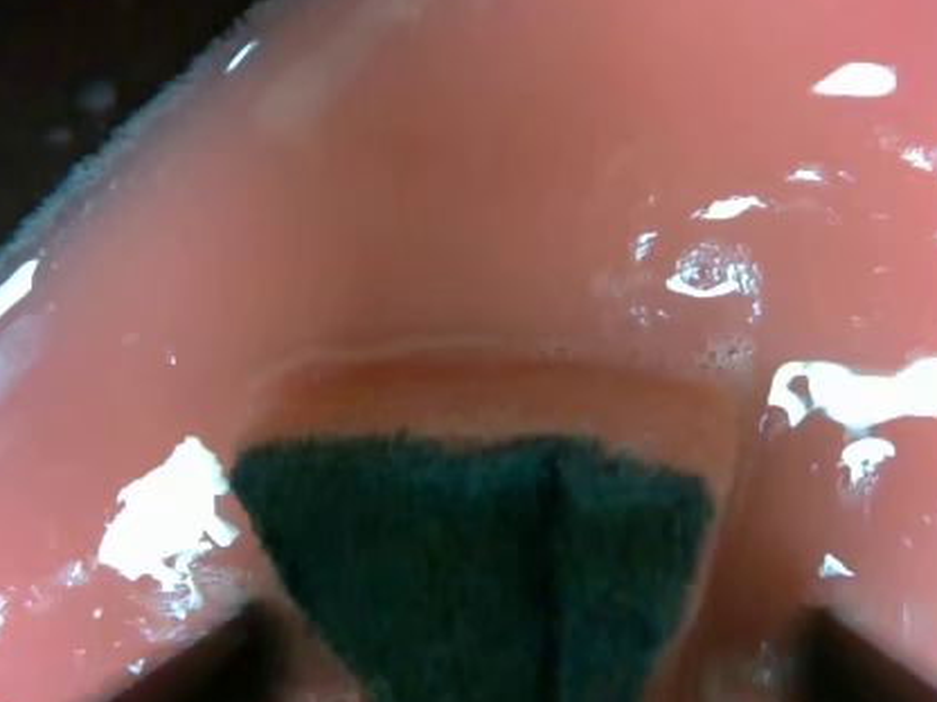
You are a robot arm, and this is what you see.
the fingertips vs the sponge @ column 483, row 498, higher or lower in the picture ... lower
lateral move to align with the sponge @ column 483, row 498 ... 0.5cm left
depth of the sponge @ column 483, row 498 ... 7.4cm
